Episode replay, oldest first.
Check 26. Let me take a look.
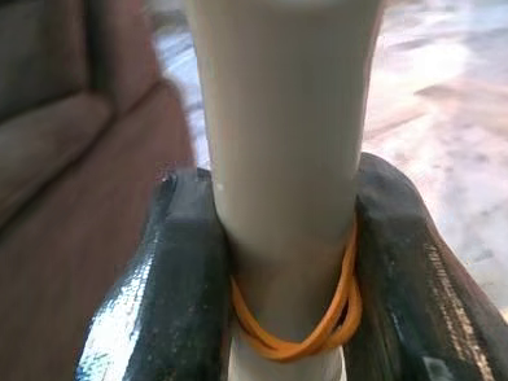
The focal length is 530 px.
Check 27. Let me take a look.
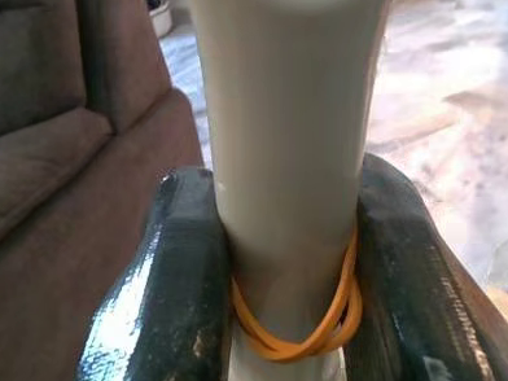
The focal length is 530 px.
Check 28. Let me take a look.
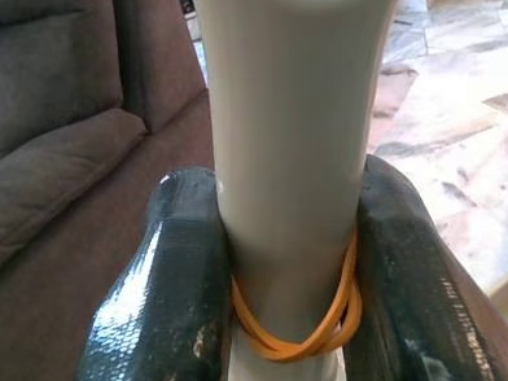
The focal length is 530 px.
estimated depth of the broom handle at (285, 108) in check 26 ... 6.1 centimetres
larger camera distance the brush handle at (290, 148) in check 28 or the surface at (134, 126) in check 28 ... the surface at (134, 126) in check 28
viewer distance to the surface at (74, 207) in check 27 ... 81.8 centimetres
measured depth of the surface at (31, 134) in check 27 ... 80.6 centimetres
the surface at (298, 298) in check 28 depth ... 7.7 centimetres
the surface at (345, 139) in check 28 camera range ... 6.5 centimetres
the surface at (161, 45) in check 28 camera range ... 92.7 centimetres
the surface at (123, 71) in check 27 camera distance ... 90.1 centimetres
